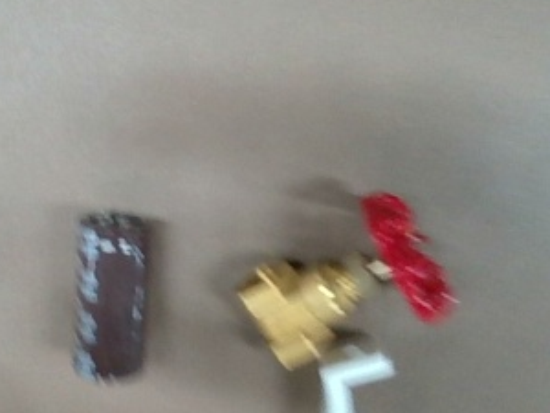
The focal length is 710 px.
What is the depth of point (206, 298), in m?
0.296
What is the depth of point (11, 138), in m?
0.285
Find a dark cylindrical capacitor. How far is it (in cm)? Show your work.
Pixel: (110, 239)
Endpoints: (108, 379), (114, 214)
Size in the image = sqrt((114 - 108)**2 + (379 - 214)**2) = 165 px
Actual size ~ 6.5 cm
Depth = focal length * actual size / size in the image = 710 * 6.5 / 165 = 28.0 cm
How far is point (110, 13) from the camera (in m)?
0.274
